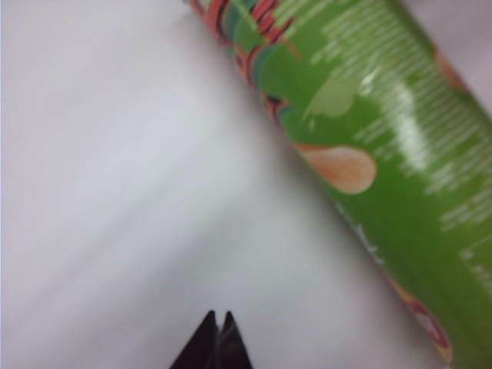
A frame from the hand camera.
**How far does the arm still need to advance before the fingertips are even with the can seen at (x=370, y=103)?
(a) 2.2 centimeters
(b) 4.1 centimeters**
b

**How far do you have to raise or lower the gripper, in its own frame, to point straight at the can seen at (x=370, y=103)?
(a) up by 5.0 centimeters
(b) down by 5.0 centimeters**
a

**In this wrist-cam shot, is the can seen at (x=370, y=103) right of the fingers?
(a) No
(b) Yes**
b

